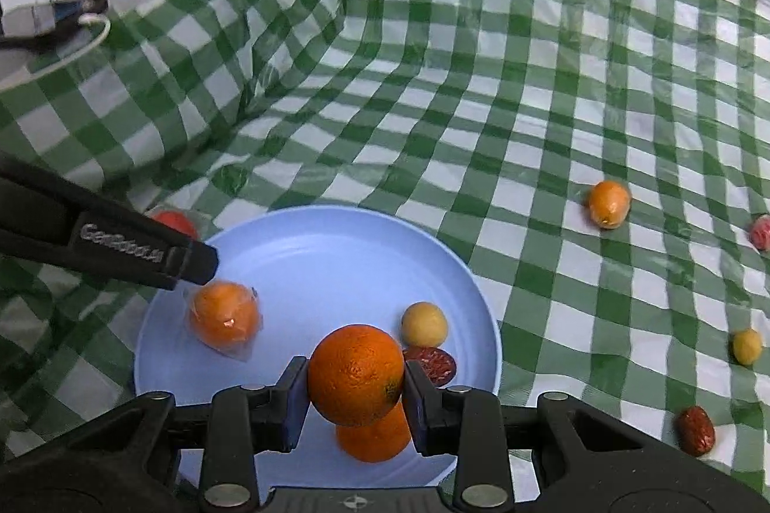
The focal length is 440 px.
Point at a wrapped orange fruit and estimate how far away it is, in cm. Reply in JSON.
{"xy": [222, 314], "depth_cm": 22.4}
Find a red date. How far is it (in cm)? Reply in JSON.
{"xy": [697, 431], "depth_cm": 18.1}
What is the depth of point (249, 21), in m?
0.383
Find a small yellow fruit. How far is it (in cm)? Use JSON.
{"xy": [424, 323], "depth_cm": 23.5}
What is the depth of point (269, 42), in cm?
42.3
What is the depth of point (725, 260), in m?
0.279
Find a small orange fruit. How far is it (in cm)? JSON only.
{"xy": [610, 202], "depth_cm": 30.3}
